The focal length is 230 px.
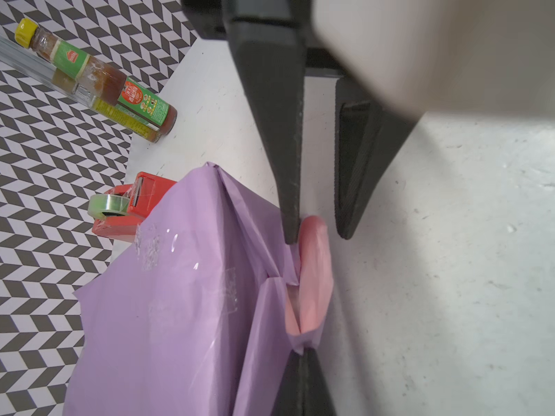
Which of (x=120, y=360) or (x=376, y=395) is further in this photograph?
(x=120, y=360)

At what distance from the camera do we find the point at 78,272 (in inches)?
18.36

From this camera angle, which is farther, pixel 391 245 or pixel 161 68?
pixel 161 68

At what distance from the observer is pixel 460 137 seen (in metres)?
0.122

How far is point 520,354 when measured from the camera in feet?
0.273

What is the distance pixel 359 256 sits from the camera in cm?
14.1

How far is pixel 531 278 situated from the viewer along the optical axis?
3.46 inches

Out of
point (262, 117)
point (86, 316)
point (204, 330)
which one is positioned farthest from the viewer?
point (86, 316)

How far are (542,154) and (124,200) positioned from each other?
0.365 meters

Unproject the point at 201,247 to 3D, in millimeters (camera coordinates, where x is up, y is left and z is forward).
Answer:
(-18, 35, 112)

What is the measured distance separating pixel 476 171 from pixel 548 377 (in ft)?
0.281

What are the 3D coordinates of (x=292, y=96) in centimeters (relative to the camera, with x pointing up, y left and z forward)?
(2.8, -0.5, 6.4)

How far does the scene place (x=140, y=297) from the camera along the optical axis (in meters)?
0.141

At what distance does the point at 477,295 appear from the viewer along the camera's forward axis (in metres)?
0.098

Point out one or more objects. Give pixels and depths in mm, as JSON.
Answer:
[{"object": "sauce bottle", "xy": [103, 79], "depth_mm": 384}, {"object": "red tape dispenser", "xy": [128, 208], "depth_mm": 281}]

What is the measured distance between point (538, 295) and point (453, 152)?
72 millimetres

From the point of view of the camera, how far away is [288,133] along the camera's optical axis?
0.070 meters

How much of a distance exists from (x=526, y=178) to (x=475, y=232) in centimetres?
3.1
